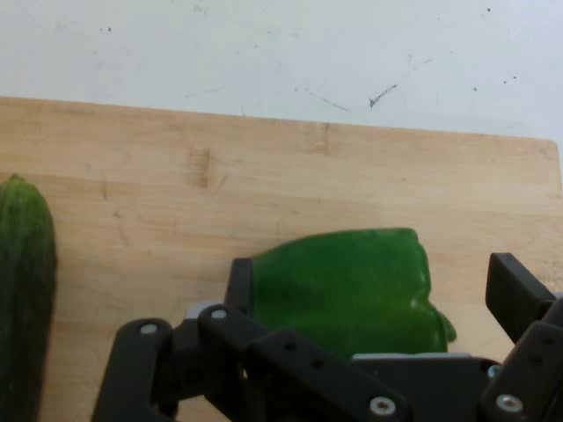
distance camera to the spot at 102,292 (millimeters):
259
the spot at 212,294 z distance from camera (millimeters):
260
point-to-point distance the spot at 102,292–the spot at 212,294 (millimeters):
53
estimated depth of the spot at 427,167 (millimeters):
287
the spot at 512,320–the spot at 167,127 distance (millimeters):
200
the spot at 243,87 observed depth (millimeters):
311
Euclidean the spot at 243,87–the spot at 427,167 (millimeters):
115
foreground pick, the spot at 512,320 vs the spot at 370,210:
spot at 512,320
